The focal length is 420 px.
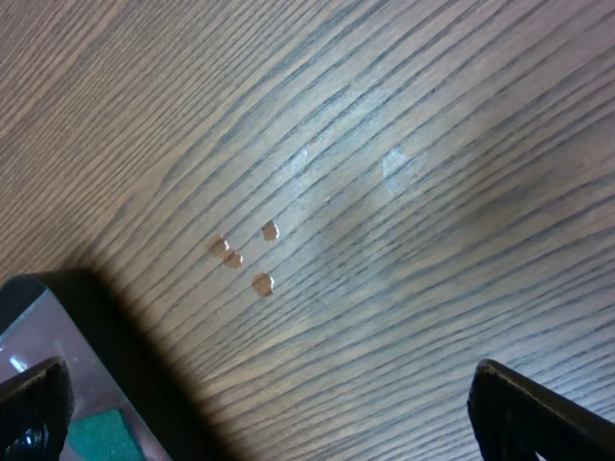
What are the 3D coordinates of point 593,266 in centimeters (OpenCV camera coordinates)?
(12.7, 1.6, 19.7)

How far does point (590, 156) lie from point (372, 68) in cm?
10.2

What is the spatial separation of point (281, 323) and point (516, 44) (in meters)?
0.178

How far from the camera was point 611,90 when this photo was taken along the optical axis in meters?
0.183

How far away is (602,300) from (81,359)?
30.4cm

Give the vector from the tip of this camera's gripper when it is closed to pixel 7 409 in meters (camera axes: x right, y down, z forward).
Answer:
(-0.044, -0.003, -0.027)

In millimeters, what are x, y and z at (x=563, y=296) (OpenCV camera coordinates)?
(117, 30, 202)

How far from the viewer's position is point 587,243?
7.70 inches

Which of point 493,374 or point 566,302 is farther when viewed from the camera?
point 566,302

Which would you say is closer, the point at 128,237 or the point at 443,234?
the point at 443,234

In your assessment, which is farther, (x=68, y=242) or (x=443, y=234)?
(x=68, y=242)

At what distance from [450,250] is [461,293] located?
0.074ft

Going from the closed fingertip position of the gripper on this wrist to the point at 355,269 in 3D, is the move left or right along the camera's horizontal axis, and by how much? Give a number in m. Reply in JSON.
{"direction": "right", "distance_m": 0.034}

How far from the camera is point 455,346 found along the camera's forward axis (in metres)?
0.217

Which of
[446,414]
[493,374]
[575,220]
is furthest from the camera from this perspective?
[446,414]

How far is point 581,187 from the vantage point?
0.631 feet

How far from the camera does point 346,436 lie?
241 mm

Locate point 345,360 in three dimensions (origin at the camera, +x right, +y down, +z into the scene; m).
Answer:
(0.020, 0.072, 0.233)

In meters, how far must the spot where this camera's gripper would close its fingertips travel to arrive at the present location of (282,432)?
0.180

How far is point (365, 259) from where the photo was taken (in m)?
0.220

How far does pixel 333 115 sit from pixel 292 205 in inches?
1.99

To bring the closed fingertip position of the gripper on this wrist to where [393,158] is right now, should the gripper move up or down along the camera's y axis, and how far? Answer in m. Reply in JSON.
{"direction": "up", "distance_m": 0.070}

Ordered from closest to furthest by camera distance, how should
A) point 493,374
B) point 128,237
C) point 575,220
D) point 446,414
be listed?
point 493,374 → point 575,220 → point 446,414 → point 128,237

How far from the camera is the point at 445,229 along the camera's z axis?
208 millimetres

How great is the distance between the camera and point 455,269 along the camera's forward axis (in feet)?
0.690

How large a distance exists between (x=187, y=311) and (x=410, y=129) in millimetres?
164

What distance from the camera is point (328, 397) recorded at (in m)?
0.239
